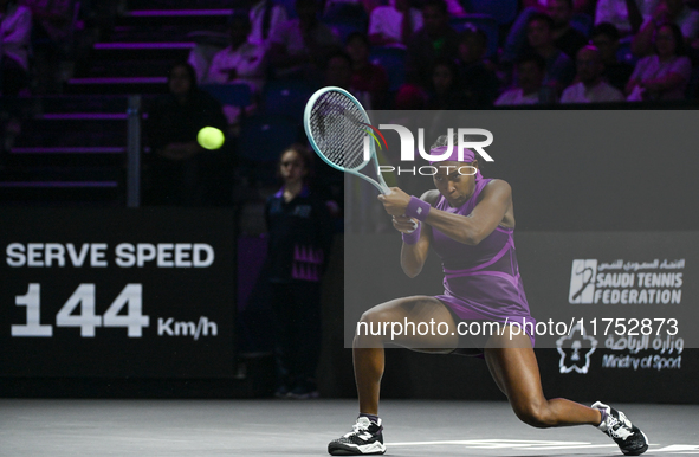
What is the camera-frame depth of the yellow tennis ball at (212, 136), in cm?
1765.6
